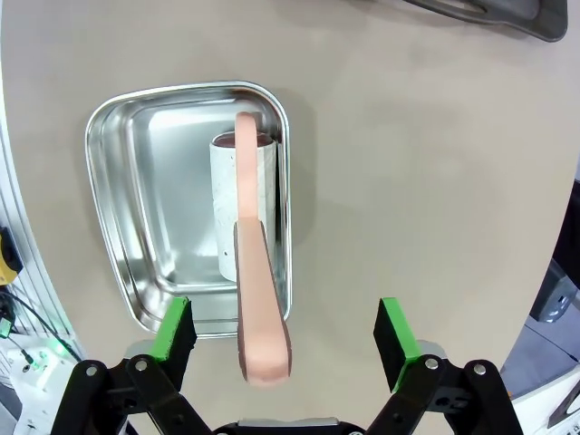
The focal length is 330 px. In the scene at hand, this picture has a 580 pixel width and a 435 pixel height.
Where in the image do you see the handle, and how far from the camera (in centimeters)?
[258, 317], 11.6 centimeters

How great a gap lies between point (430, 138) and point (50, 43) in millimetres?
327

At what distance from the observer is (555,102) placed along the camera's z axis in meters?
0.245

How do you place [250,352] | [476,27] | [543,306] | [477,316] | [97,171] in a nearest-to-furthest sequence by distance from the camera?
1. [250,352]
2. [97,171]
3. [476,27]
4. [477,316]
5. [543,306]

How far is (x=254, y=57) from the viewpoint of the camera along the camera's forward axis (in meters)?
0.214

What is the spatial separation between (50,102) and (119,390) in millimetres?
242

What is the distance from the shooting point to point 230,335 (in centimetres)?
24.5

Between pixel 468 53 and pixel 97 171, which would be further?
pixel 468 53

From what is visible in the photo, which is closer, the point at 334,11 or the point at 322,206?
the point at 334,11

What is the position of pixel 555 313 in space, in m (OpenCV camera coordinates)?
(1.173, 0.397, 1.074)

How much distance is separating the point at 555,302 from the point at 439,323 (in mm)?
1202

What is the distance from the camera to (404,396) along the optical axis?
0.079 m

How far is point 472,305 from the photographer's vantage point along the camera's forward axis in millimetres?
342

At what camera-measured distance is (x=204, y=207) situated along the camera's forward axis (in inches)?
10.16

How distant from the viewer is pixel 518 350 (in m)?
1.597

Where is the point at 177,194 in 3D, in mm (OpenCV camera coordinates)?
(-91, -23, 251)

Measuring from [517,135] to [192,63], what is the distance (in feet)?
0.973

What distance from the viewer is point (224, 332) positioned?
0.245 m
